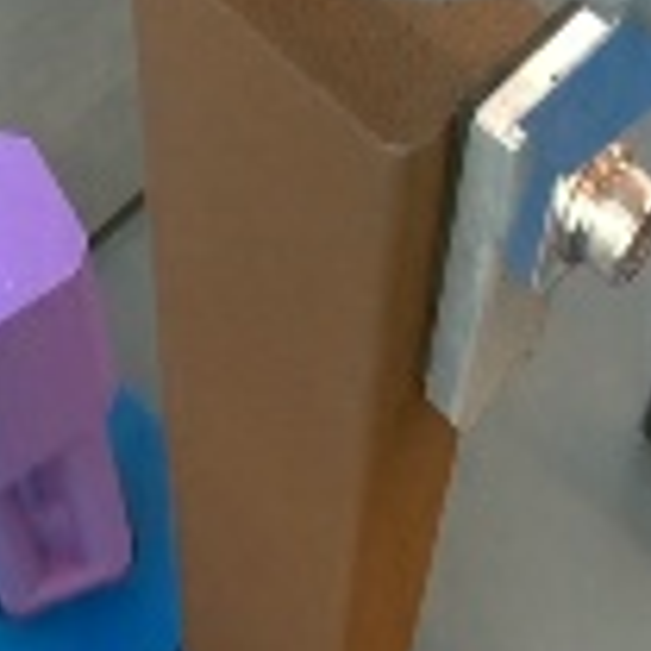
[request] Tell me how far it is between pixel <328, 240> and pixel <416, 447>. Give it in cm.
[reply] 3.9 centimeters
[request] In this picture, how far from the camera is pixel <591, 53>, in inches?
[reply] 4.1 inches
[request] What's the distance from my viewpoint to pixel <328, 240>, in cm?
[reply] 12.2 centimeters
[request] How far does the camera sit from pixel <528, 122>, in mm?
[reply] 106 millimeters
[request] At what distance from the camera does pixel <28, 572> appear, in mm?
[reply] 275 millimeters
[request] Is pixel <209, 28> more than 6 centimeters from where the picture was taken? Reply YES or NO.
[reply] YES
